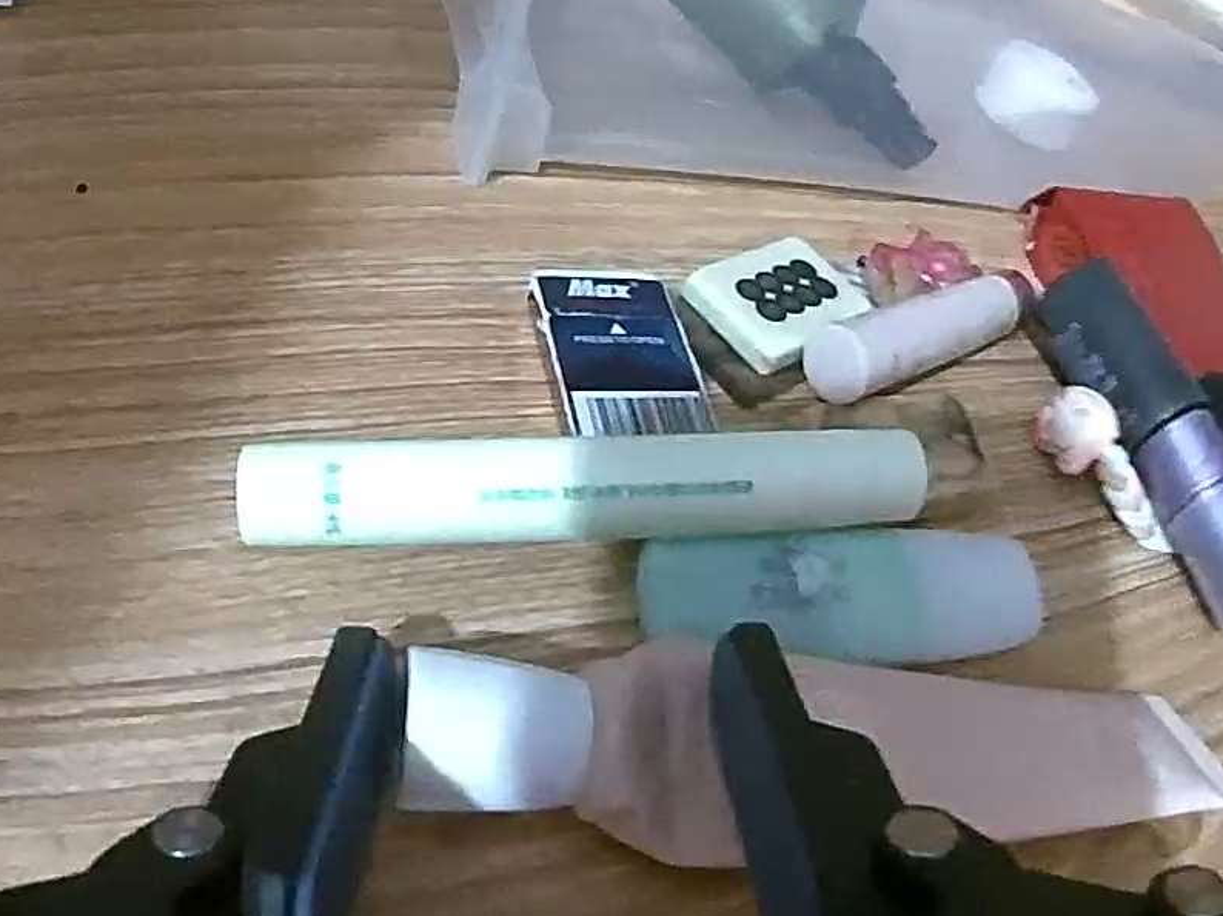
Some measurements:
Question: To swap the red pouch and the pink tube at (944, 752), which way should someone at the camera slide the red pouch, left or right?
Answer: Left

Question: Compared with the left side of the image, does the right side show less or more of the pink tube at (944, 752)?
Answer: More

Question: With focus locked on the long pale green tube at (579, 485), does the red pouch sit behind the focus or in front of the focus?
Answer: Behind the focus

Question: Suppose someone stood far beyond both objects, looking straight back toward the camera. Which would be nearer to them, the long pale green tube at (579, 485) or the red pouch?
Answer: The red pouch

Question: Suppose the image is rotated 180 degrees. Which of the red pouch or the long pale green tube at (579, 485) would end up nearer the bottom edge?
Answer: The red pouch

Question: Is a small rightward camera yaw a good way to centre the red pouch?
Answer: Yes

